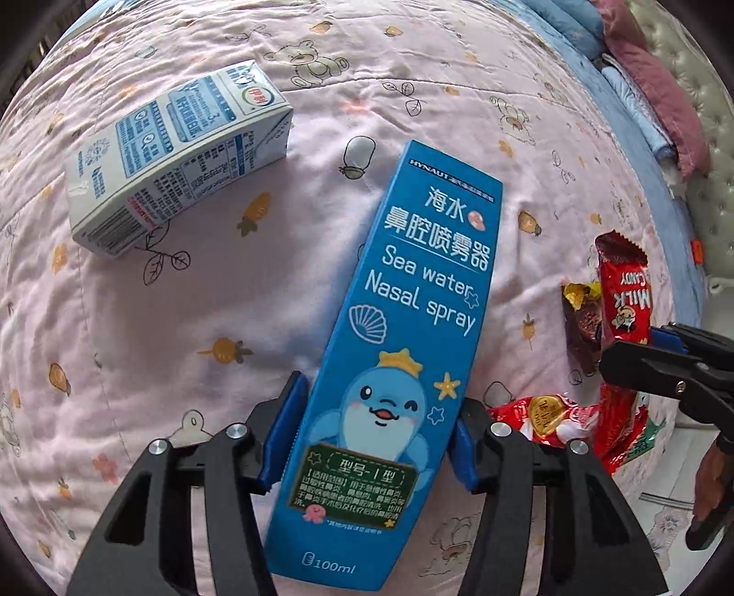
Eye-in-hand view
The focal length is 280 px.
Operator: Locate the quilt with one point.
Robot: <138, 349>
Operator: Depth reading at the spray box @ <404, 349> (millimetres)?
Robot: 85 millimetres.
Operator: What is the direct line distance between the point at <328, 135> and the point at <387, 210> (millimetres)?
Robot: 83 millimetres.
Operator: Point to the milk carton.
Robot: <179, 156>
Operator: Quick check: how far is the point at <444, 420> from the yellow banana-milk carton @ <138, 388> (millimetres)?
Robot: Yellow banana-milk carton not visible.
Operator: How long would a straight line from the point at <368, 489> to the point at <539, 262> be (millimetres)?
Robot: 177 millimetres.
